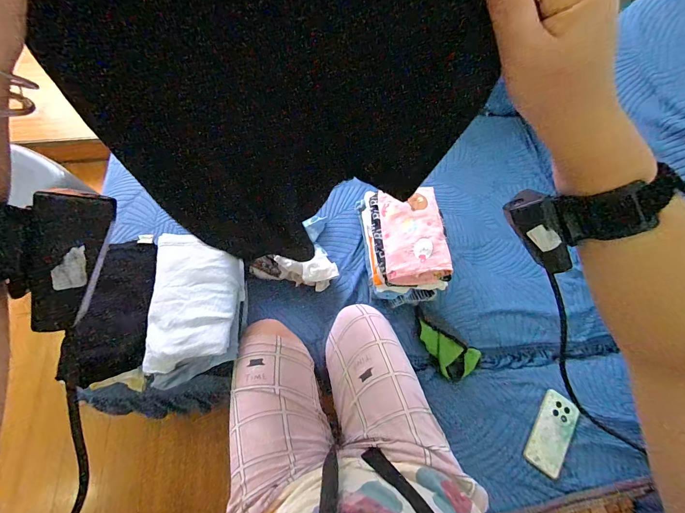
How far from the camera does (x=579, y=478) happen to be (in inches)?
27.73

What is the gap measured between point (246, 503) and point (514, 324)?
27.53 inches

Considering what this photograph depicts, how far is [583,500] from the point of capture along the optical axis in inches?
27.47

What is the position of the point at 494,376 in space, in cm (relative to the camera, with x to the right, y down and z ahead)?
(35.1, 27.9, 78.7)

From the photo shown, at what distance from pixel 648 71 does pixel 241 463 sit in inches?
48.33

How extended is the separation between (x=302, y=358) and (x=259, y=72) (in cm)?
53.7

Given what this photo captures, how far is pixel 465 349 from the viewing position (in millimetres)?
797

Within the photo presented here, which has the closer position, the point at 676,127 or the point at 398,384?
the point at 398,384

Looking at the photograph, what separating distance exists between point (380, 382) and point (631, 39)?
1082 millimetres

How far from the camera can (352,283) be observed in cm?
83.3

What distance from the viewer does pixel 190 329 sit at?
61.0 cm

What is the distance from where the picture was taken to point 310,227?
0.891 metres

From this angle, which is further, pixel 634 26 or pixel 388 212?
pixel 634 26

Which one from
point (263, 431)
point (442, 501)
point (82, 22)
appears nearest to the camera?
point (82, 22)

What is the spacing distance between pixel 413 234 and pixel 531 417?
491 mm

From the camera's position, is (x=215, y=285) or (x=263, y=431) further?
(x=215, y=285)

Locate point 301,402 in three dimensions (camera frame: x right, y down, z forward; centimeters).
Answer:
(-7.8, 27.1, 62.2)

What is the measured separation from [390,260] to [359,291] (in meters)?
0.160

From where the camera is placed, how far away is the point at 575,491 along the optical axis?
702mm

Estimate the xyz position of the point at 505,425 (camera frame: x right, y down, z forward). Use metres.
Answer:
(0.355, 0.370, 0.743)

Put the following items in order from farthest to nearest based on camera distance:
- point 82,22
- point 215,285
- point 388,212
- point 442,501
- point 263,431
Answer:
point 388,212, point 215,285, point 263,431, point 442,501, point 82,22

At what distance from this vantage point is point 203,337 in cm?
61.0

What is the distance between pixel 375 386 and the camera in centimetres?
62.0
